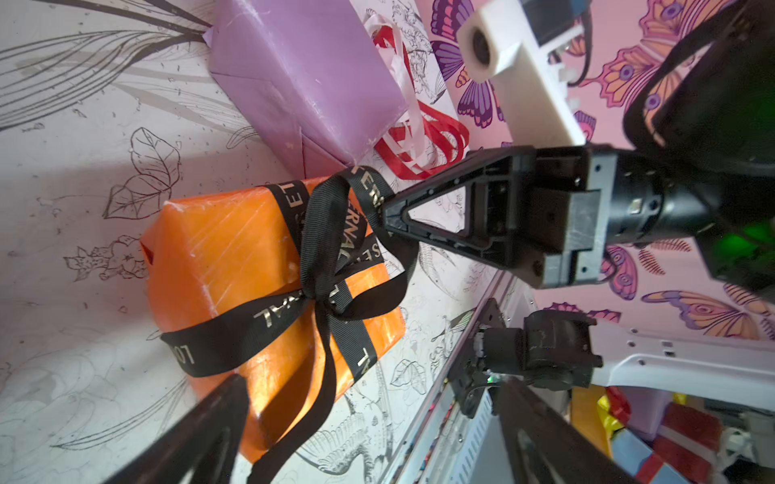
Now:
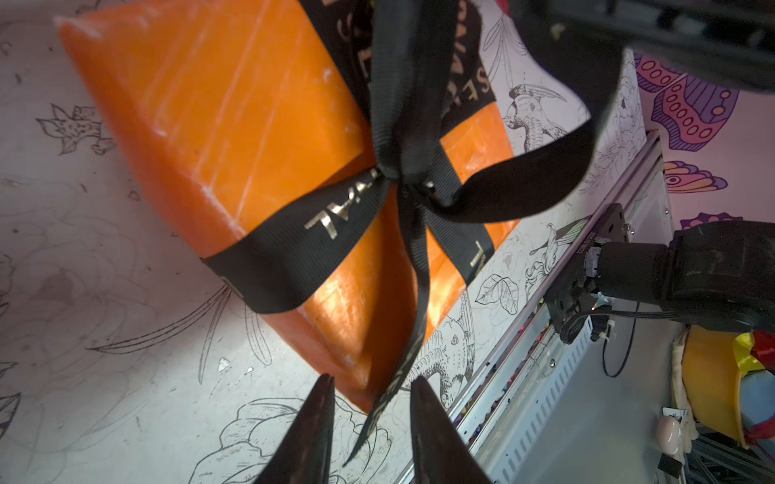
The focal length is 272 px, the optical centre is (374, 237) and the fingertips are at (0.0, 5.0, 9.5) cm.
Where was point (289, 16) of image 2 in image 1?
[272, 210]
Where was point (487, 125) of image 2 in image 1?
[377, 274]
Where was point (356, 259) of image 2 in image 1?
[280, 344]
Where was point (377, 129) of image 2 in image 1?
[302, 269]
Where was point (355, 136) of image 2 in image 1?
[293, 271]
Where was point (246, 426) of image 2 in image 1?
out of view
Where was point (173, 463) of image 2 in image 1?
out of view
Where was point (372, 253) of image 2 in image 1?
[290, 343]
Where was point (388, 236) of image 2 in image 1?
[303, 333]
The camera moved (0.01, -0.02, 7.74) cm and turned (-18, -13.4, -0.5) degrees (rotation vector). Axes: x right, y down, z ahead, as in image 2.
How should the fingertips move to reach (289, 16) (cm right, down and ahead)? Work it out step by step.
Match in image 1: (272, 210)
Lens distortion: small, but non-square pixels can throw off triangulation
Depth ~ 8.0 cm
Right of the camera ~ -2.5 cm
Down from the camera ~ -6.1 cm
From the fingertips = (right, down, depth) - fingertips = (-2.5, -6.1, 8.0) - (0.0, 5.0, 9.5) = (-2.5, -11.1, -1.5) cm
Between the fingers? no
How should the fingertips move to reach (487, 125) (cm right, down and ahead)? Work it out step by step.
Match in image 1: (377, 274)
Lens distortion: small, but non-square pixels can throw off triangulation
Depth ~ 11.4 cm
Right of the camera ~ 4.8 cm
Down from the camera ~ -4.4 cm
From the fingertips = (right, down, depth) - fingertips = (4.8, -4.4, 11.4) - (0.0, 5.0, 9.5) = (4.8, -9.4, 1.9) cm
Between the fingers? no
